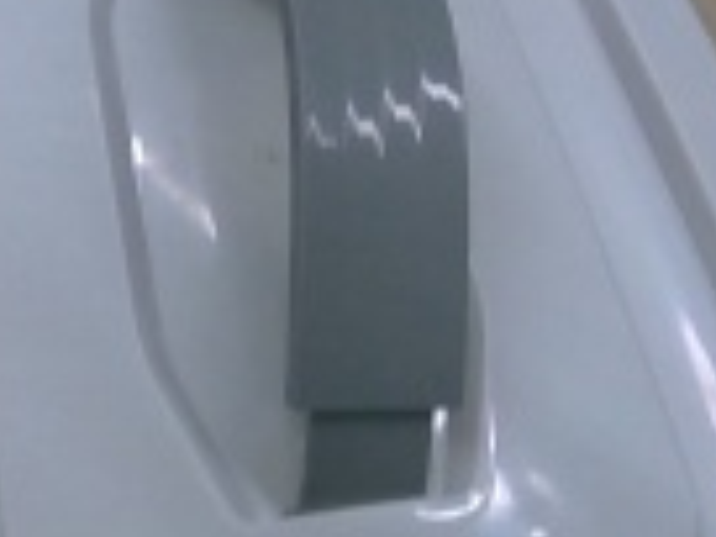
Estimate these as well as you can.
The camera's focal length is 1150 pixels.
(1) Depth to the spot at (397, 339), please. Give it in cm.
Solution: 15.1 cm
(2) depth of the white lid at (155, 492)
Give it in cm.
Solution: 15.2 cm
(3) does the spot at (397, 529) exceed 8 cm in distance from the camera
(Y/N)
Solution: Y
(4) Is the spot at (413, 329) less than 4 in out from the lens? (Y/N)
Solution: N
